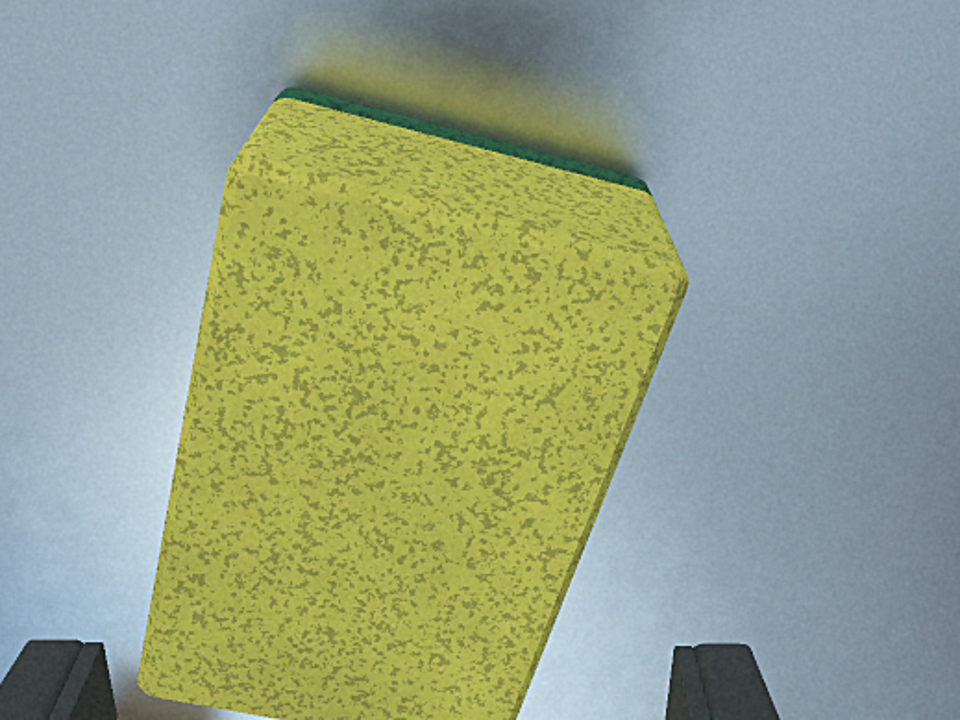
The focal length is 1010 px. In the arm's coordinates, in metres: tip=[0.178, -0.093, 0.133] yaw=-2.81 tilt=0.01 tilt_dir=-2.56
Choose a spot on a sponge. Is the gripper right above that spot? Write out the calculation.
Sponge: at (398, 417)
Where the gripper would land: (409, 494)
Offset right in the image ≈ -0.001 m
Offset up in the image ≈ 0.014 m
Image right, in the arm's axes = (cos(yaw), sin(yaw)) = (cos(-2.81), sin(-2.81)) = (-0.946, -0.326)
Image up, in the arm's axes = (-sin(yaw), cos(yaw)) = (0.326, -0.946)
Move = offset right * image right + offset up * image up = -0.001 * (-0.946, -0.326) + 0.014 * (0.326, -0.946) = (0.006, -0.013) m
Target = tip + move = (0.178, -0.093) + (0.006, -0.013) = (0.184, -0.106) m
Distance to move = sqrt(0.006^2 + (-0.013)^2) = 0.014 m
Lined up (within 0.02 m)? 0.014 < 0.02, so yes
